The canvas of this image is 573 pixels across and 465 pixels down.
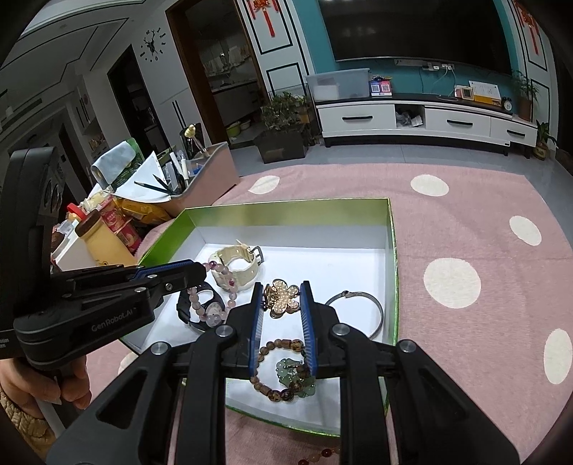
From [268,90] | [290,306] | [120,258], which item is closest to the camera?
[290,306]

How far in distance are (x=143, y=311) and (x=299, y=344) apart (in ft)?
0.45

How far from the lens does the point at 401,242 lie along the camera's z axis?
0.25m

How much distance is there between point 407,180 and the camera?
1.102ft

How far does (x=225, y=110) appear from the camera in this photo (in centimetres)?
272.0

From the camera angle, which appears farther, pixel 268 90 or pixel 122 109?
pixel 122 109

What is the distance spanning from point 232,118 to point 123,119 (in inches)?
75.67

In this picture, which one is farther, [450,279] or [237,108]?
[237,108]

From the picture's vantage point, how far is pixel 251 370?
63mm

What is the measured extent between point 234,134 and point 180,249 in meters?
3.08

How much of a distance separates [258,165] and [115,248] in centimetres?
160.8

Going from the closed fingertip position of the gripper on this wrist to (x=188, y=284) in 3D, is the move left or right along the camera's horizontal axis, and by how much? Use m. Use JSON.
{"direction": "left", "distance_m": 0.073}

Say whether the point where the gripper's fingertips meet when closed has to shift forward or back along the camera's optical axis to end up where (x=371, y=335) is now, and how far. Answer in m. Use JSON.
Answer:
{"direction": "forward", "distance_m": 0.041}

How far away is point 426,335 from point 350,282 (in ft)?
0.33

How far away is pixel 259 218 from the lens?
0.889 feet

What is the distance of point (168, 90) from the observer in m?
2.05

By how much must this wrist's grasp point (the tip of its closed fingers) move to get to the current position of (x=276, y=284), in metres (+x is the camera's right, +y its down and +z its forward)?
(-0.005, -0.006, 0.001)

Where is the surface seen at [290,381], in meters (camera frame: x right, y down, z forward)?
(0.006, 0.120, 0.149)

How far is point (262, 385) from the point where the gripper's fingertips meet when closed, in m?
0.10

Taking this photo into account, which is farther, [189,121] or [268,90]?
[189,121]

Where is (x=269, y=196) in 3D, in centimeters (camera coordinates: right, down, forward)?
(-2.7, -7.0, 41.7)

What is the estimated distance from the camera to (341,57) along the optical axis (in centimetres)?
132.4

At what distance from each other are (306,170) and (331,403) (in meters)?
0.41

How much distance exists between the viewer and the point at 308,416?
0.13 metres

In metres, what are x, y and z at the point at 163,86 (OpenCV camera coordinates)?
(-1.520, -1.848, 2.024)

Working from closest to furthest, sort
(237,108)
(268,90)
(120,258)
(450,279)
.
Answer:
1. (450,279)
2. (120,258)
3. (268,90)
4. (237,108)

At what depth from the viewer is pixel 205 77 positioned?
6.780ft
